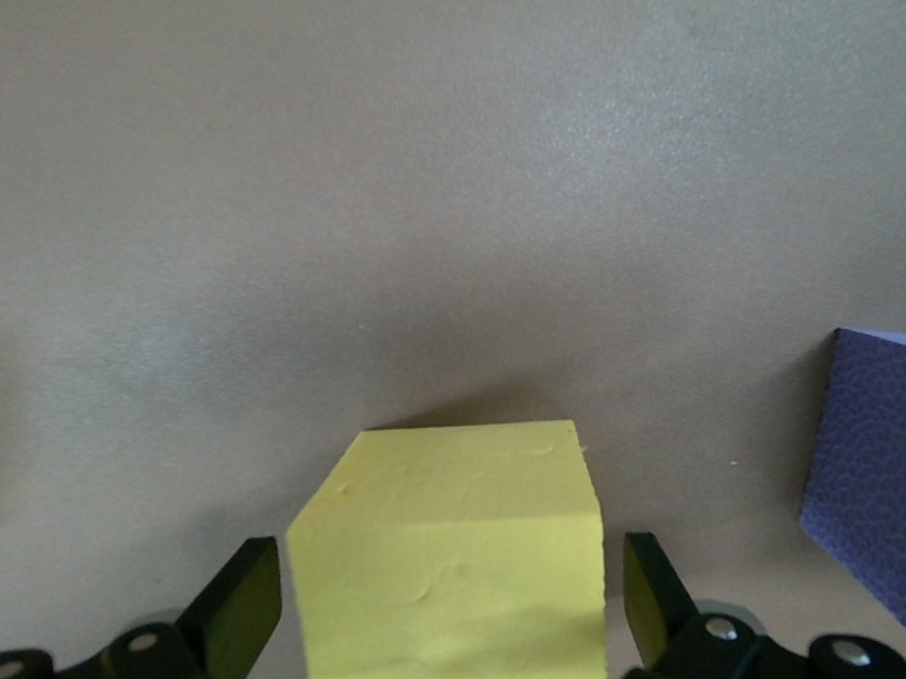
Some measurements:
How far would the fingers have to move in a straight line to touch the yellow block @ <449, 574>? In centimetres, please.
From the fingertips, the distance to the yellow block @ <449, 574> comes to 5.5 centimetres.

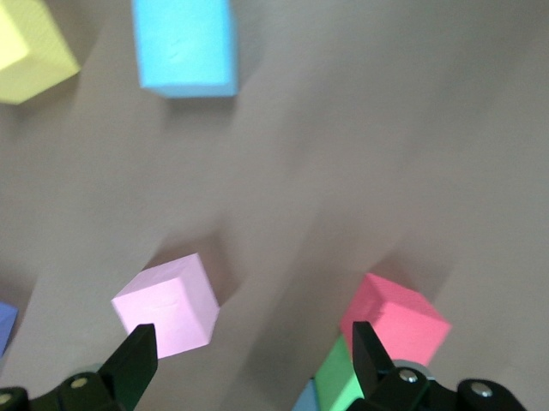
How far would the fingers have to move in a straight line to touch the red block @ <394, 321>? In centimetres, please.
From the fingertips, the distance to the red block @ <394, 321> comes to 14.6 centimetres.

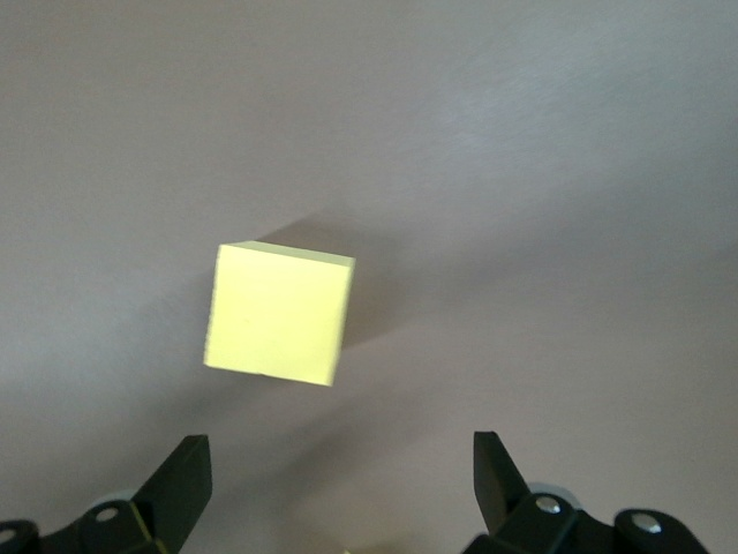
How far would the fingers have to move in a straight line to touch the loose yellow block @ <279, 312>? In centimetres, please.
From the fingertips, the distance to the loose yellow block @ <279, 312> comes to 7.3 centimetres.

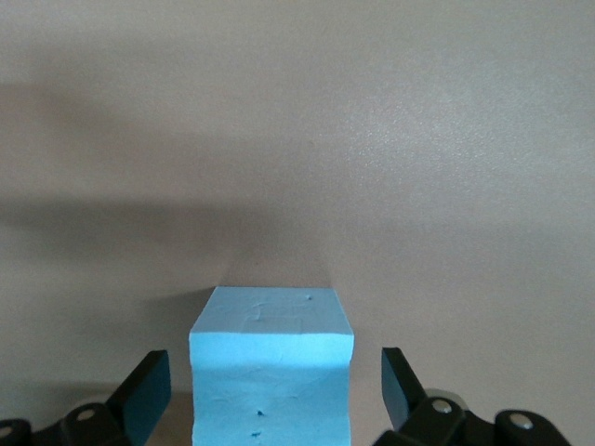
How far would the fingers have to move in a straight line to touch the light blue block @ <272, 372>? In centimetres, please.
From the fingertips, the distance to the light blue block @ <272, 372> comes to 3.9 centimetres.

